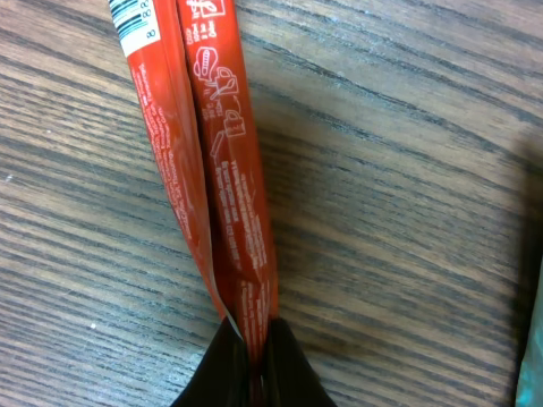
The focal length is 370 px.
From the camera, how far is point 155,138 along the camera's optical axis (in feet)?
0.26

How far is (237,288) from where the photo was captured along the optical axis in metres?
0.09

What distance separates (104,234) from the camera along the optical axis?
3.78 inches

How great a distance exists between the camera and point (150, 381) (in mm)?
103

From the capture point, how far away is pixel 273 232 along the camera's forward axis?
96 mm

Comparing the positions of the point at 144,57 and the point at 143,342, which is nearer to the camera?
the point at 144,57

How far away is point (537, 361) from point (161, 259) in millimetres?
97

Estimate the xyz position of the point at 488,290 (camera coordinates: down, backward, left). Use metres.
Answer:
(0.023, -0.098, -0.057)

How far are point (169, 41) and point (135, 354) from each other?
0.271 ft

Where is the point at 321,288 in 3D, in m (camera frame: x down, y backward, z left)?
(0.023, -0.098, -0.013)

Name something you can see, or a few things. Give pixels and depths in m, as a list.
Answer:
- barcode [137,22]: 0.078 m
- red packet [217,169]: 0.083 m

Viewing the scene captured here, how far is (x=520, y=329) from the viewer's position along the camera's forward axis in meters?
0.10

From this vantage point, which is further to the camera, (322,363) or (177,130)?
(322,363)

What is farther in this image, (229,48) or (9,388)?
(9,388)

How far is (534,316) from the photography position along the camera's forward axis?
0.298 ft

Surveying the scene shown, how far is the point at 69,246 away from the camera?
0.317 ft

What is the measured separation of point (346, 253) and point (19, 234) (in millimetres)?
87

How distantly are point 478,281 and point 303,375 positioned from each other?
0.199ft
